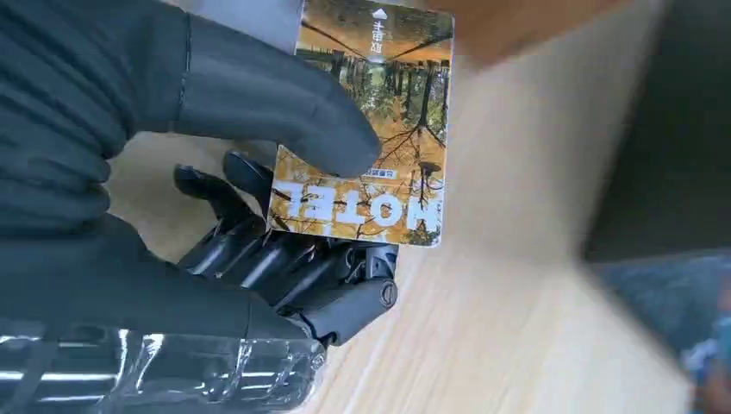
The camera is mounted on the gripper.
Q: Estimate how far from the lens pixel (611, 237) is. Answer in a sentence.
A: The camera is separated from pixel (611, 237) by 286 millimetres.
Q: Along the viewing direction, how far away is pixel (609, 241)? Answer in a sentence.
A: The photo places pixel (609, 241) at a depth of 287 millimetres.
